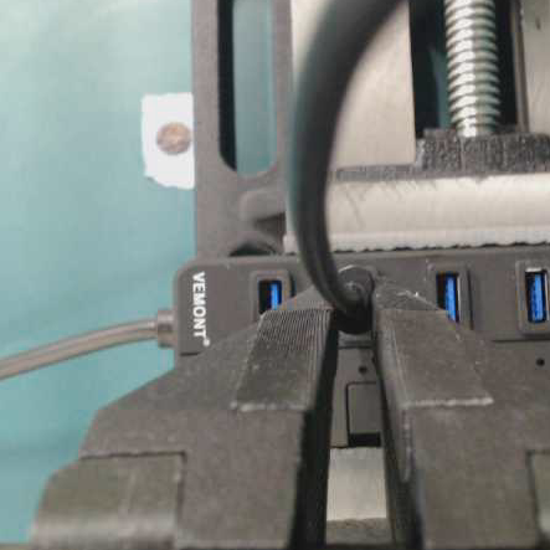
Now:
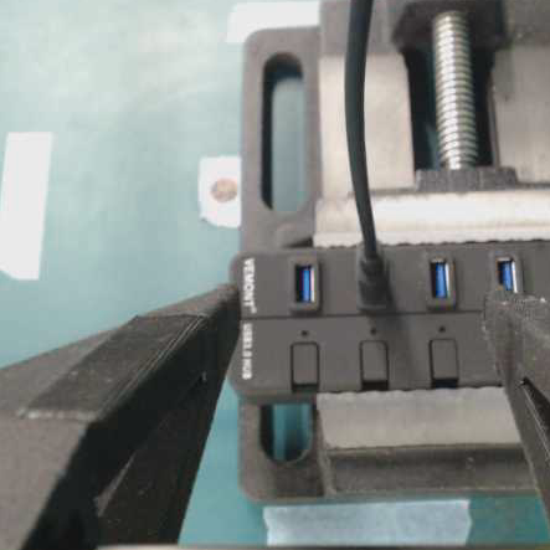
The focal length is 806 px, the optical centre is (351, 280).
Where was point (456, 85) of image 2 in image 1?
[472, 14]
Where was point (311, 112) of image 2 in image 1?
[281, 37]
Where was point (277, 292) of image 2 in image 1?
[236, 318]
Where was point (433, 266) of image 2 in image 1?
[441, 279]
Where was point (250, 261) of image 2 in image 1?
[200, 276]
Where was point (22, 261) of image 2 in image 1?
out of view
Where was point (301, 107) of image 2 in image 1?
[268, 26]
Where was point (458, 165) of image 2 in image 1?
[474, 130]
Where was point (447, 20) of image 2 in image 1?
out of view
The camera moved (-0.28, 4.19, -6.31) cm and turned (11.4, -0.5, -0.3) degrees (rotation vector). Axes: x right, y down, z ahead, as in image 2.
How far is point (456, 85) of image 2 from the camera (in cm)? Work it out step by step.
In image 1: (472, 14)
Lens distortion: small
With the camera's turn undone = (472, 14) rotated by (-11.4, 0.5, 0.3) degrees = (475, 183)
Parallax in y = 183 − 85 = 98 px
Pixels from centre = 183 − 280 = -97 px
Depth = (focal length × move down − pixels from centre × move ahead) / parallax = (806 × 4.19 − (-97) × (-6.31)) / 98 = (3377.14 − 612.07) / 98 = 2765.07 / 98 = 28.2 cm
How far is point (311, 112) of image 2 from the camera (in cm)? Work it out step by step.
In image 1: (281, 37)
Lens distortion: small
With the camera's turn undone = (281, 37) rotated by (-11.4, 0.5, 0.3) degrees = (291, 204)
Parallax in y = 204 − 112 = 92 px
Pixels from centre = 204 − 280 = -76 px
Depth = (focal length × move down − pixels from centre × move ahead) / parallax = (806 × 4.19 − (-76) × (-6.31)) / 92 = (3377.14 − 479.56) / 92 = 2897.58 / 92 = 31.5 cm
